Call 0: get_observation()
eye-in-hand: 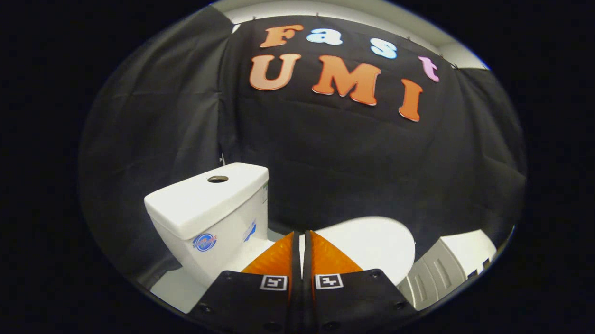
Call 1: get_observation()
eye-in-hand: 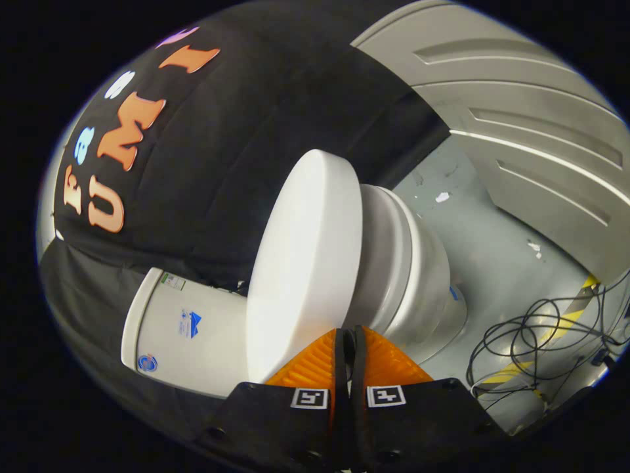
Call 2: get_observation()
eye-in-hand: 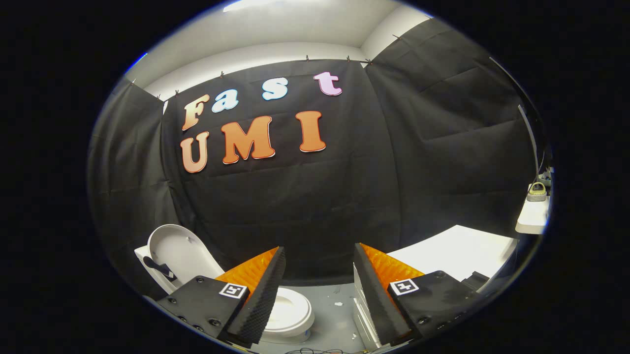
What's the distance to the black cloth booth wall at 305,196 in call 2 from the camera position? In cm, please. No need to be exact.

106 centimeters.

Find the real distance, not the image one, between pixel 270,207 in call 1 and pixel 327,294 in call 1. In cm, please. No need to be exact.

92 centimeters.

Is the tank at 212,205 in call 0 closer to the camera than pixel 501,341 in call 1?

Yes.

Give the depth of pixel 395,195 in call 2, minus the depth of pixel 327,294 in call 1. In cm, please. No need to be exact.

94 centimeters.

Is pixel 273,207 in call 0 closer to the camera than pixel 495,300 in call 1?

No.

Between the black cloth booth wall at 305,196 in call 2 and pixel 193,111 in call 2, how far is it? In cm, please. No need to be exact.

137 centimeters.

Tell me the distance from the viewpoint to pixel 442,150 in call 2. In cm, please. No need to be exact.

74 centimeters.

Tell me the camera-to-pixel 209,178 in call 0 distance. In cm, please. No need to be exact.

33 centimeters.

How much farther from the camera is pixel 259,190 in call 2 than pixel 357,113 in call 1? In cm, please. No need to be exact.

28 centimeters.

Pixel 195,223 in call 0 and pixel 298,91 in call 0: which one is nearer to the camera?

Pixel 195,223 in call 0.

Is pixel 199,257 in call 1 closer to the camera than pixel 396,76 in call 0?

No.

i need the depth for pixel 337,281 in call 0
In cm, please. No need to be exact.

6 centimeters.

